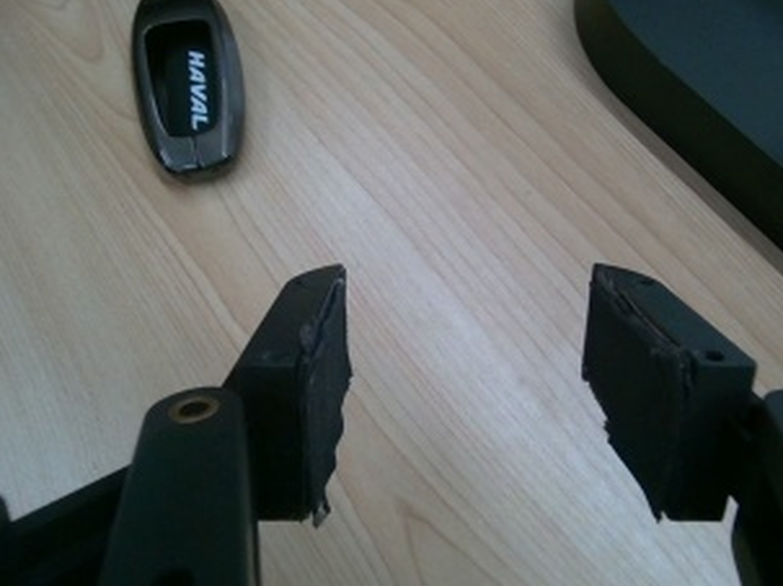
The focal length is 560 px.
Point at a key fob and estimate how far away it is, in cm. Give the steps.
Position in the image: (187, 65)
Endpoints: (136, 79), (239, 66)
Size in pixels = √((239 − 136)² + (79 − 66)²) = 104 px
Physical size ≈ 3.9 cm
Distance = focal length × physical size ÷ size in pixels = 560 × 3.9 ÷ 104 = 21.0 cm
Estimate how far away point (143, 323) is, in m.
0.195
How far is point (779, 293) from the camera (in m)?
0.204
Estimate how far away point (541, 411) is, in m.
0.186
